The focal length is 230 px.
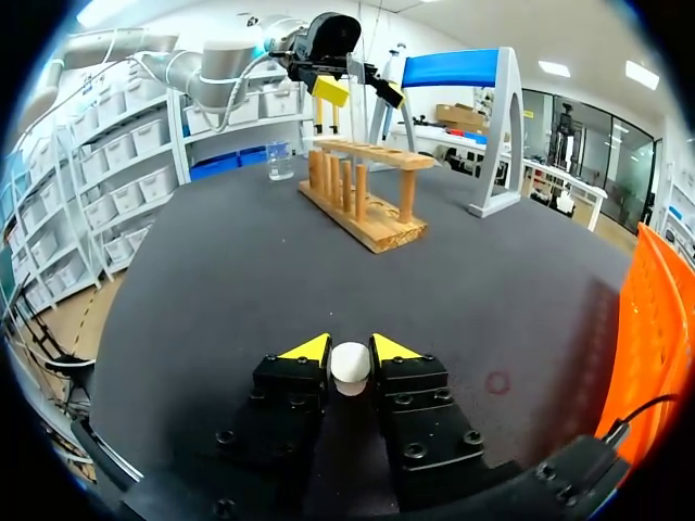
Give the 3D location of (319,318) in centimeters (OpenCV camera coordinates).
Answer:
(-2.2, 4.4, 15.2)

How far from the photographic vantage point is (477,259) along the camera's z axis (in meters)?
0.200

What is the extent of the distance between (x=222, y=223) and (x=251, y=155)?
5.166ft

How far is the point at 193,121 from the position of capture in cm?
118.4

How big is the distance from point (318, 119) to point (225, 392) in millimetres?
1951

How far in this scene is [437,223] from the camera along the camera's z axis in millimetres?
268

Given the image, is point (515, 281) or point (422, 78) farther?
point (422, 78)

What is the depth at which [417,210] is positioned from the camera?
30.1cm

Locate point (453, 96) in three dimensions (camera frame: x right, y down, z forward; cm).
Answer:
(168.0, -262.3, 287.7)

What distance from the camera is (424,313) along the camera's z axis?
0.151 meters

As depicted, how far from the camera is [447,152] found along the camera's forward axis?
9.855 ft

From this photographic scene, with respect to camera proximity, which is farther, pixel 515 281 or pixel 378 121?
pixel 378 121

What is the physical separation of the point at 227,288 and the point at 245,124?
5.810ft

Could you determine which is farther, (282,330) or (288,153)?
(288,153)

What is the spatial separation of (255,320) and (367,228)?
136 mm

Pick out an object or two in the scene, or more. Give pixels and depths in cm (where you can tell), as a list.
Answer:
- small white stopper (350,367): 8.6 cm
- beaker (279,160)

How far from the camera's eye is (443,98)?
2820mm

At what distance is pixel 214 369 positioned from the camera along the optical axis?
0.112m
